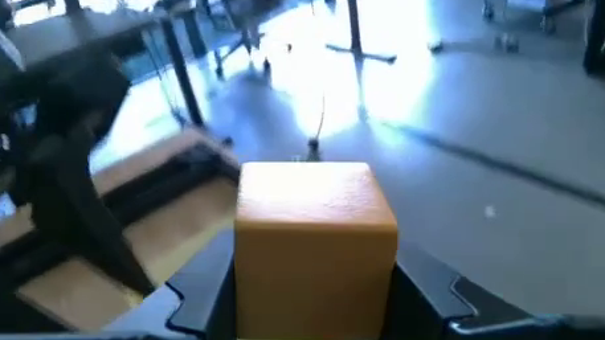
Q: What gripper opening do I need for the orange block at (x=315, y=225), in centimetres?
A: 3.0
